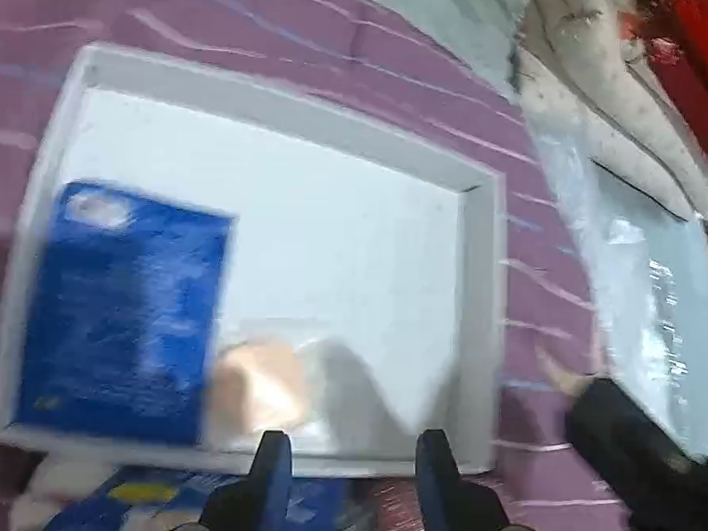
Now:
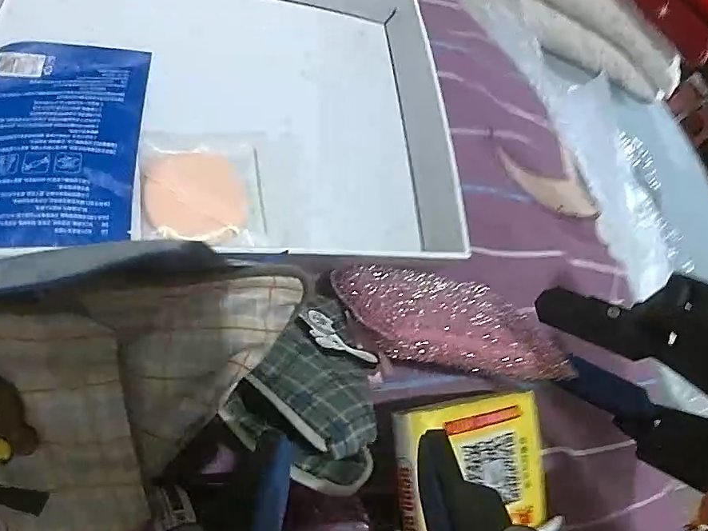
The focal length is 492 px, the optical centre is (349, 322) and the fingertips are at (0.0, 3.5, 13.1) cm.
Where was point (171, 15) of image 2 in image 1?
[257, 166]
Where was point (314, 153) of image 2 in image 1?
[374, 345]
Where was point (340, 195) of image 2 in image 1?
[389, 393]
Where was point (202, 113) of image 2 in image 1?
[276, 289]
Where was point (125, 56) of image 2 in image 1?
[208, 219]
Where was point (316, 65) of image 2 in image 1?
[389, 240]
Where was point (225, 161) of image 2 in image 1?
[293, 354]
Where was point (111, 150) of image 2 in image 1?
[189, 331]
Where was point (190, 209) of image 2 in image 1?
[257, 401]
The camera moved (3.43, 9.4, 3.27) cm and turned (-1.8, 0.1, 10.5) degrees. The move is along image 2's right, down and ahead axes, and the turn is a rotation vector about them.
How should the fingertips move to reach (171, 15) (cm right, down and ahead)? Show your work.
Match in image 1: (257, 166)
Lens distortion: too large to triangulate
Estimated depth ≈ 23.1 cm
Right of the camera ≈ -10.4 cm
Down from the camera ≈ -17.8 cm
Offset = (right, down, depth) − fingertips = (-10.4, -17.8, 23.1) − (0.0, 3.5, 13.1) = (-10.4, -21.3, 10.0) cm
Between the fingers? no
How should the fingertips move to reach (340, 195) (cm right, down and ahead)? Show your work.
Match in image 1: (389, 393)
Lens distortion: small
Without the rotation = (389, 393) rotated by (1.8, -0.1, -10.5) degrees = (399, 369)
Shift in y = 369 − 195 = 174 px
Pixels from centre = 369 − 322 = 47 px
Depth = (focal length × move down − pixels from centre × move ahead) / shift = (492 × 9.4 − 47 × 3.27) / 174 = (4624.8 − 153.69) / 174 = 4471.11 / 174 = 25.7 cm
Right of the camera ≈ -0.5 cm
Down from the camera ≈ -6.8 cm
Offset = (right, down, depth) − fingertips = (-0.5, -6.8, 25.7) − (0.0, 3.5, 13.1) = (-0.5, -10.3, 12.6) cm
Between the fingers? no
